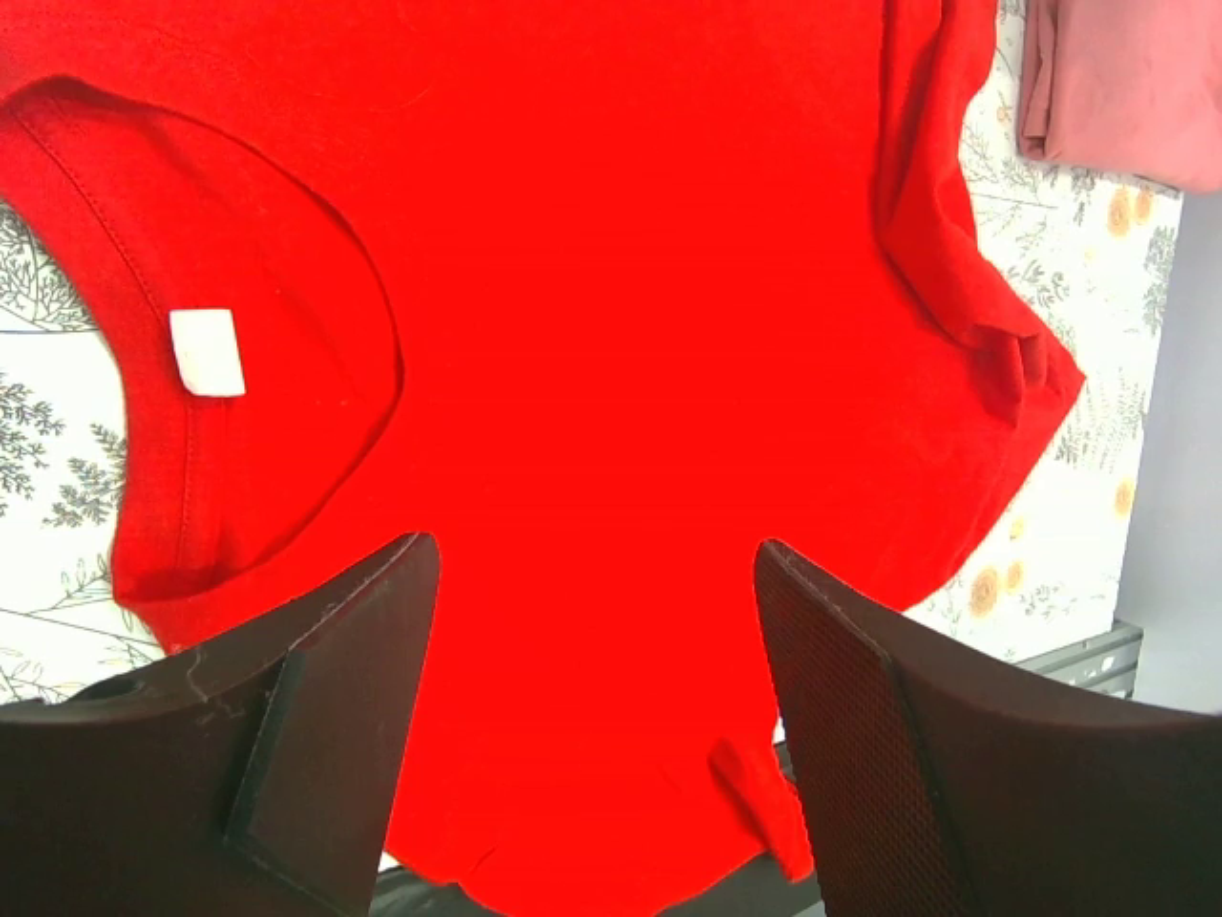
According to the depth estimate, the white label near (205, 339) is 22.1 cm from the camera.
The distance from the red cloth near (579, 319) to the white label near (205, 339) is 13.8 cm.
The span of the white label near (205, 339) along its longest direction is 2.6 cm.
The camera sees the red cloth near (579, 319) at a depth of 30.2 cm.
